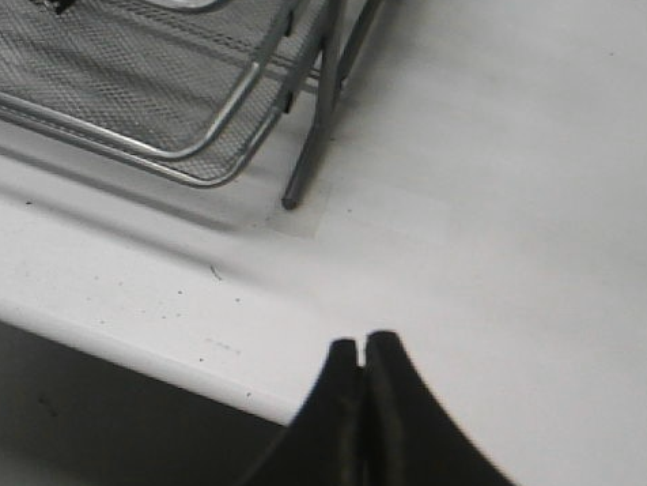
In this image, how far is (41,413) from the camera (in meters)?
1.06

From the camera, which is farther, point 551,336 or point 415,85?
point 415,85

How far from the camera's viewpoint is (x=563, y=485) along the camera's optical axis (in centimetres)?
34.8

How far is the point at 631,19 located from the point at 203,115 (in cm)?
32.3

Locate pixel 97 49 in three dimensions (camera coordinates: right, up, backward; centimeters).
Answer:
(-14.7, 12.6, -44.1)

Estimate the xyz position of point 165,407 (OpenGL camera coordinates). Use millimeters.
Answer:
(-241, -250, -1059)

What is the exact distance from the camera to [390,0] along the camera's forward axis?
48.1 centimetres

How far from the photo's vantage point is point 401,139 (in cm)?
43.2

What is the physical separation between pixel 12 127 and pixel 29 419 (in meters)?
0.76

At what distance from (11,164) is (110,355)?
5.34 inches

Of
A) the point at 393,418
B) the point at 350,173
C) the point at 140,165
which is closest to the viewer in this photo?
the point at 393,418

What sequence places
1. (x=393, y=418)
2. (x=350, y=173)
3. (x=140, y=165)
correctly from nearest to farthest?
(x=393, y=418) < (x=140, y=165) < (x=350, y=173)

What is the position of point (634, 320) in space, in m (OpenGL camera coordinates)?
(0.181, -0.045, -0.386)

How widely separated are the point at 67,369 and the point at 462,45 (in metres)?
0.86

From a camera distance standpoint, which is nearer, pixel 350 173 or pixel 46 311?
pixel 46 311

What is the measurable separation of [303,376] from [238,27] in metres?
0.24

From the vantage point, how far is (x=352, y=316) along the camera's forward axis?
0.38 m

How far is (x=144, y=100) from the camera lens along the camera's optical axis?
1.404 feet

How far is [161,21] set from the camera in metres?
0.45

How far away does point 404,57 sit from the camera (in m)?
0.46

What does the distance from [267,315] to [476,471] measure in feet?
1.02

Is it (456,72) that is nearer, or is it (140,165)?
(140,165)

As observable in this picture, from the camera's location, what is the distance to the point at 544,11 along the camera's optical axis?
48.4 cm
